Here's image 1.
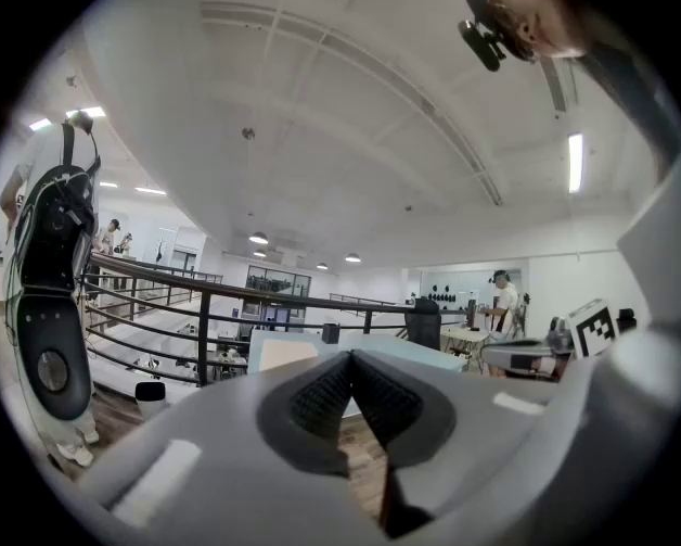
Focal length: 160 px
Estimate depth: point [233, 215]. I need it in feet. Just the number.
14.6

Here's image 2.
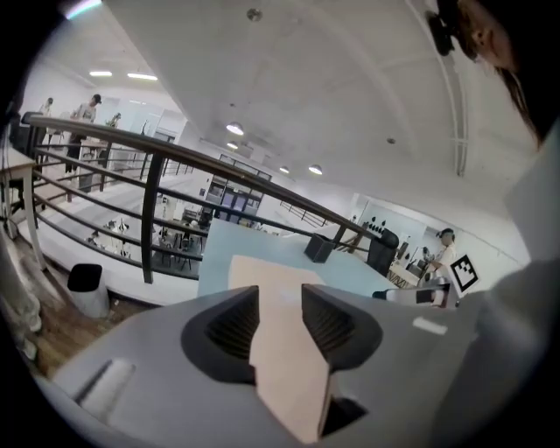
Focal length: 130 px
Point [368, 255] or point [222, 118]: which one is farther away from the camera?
point [222, 118]

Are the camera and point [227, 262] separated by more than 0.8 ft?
Yes.

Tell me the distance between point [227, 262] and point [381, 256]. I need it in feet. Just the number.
5.2

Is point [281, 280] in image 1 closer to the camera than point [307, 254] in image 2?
No.

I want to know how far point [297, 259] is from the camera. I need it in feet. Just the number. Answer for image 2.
1.8

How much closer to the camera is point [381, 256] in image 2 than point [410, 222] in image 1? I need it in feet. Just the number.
10.9

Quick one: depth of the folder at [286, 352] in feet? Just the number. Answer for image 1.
2.0

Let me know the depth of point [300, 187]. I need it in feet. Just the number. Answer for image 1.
11.5

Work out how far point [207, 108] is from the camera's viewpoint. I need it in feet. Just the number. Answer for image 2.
10.5

